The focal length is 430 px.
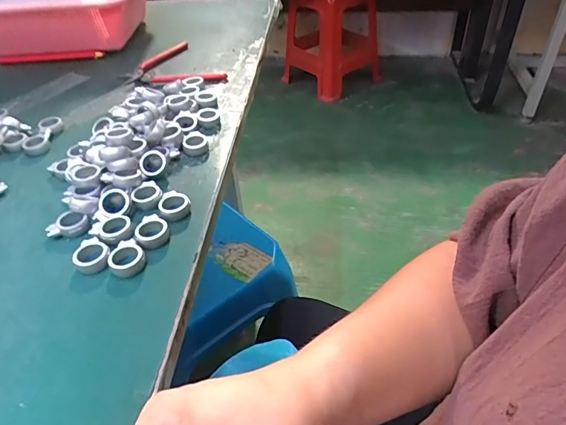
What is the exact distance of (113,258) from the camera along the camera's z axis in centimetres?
32.1

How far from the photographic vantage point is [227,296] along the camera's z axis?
2.020 feet

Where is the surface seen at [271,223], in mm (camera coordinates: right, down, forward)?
(-37, 35, 1397)

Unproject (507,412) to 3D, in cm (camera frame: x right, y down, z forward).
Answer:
(10.3, 9.2, 19.9)

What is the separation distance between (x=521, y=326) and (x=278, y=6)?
27.86 inches

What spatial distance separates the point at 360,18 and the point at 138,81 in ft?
5.532

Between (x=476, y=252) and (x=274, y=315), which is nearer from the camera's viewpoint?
(x=476, y=252)

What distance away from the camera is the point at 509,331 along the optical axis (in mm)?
235

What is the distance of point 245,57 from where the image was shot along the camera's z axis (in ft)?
2.002

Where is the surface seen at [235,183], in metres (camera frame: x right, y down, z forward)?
(-0.112, -0.068, 1.031)

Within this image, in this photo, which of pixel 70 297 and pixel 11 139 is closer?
pixel 70 297

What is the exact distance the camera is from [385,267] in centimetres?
128.5

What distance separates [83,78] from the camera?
0.596m

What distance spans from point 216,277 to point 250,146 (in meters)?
1.147

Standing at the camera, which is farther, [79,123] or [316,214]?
[316,214]

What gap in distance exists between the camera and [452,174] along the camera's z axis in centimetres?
158.3

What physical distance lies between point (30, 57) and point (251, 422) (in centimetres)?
67.1

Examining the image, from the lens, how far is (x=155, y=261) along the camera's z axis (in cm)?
33.1

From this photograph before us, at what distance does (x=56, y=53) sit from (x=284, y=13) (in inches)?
56.41

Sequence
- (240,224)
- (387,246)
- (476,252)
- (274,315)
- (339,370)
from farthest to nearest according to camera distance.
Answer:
1. (387,246)
2. (240,224)
3. (274,315)
4. (476,252)
5. (339,370)

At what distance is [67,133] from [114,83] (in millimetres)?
120

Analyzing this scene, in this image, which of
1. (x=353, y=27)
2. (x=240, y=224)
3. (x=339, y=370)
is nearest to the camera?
(x=339, y=370)

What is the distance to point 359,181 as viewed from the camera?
5.146 feet
